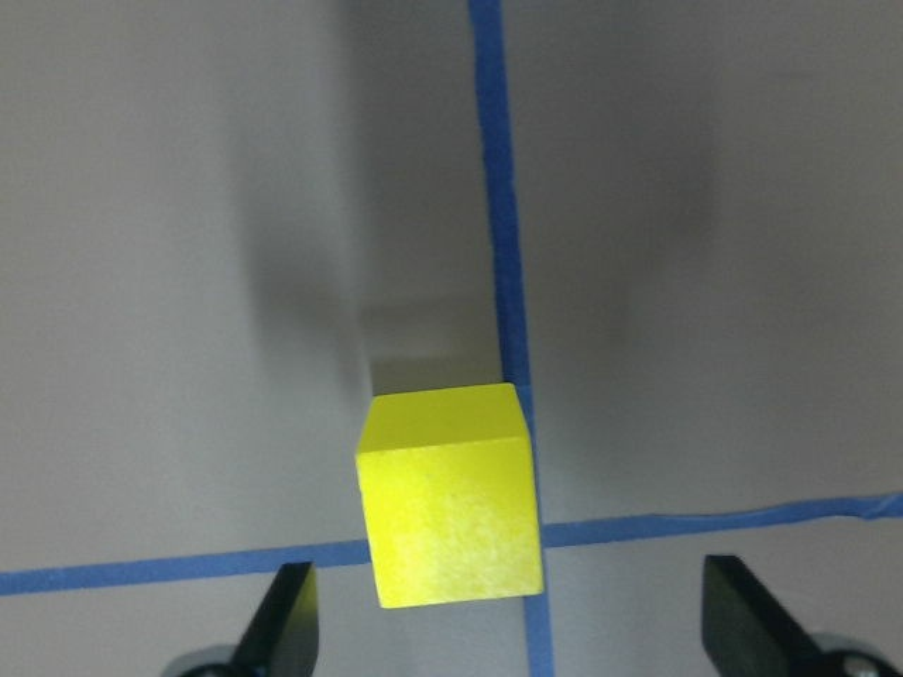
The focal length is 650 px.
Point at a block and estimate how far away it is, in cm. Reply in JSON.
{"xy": [443, 454], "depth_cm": 18.4}
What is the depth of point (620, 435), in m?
0.235
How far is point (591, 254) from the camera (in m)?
0.219
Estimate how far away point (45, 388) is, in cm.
22.9
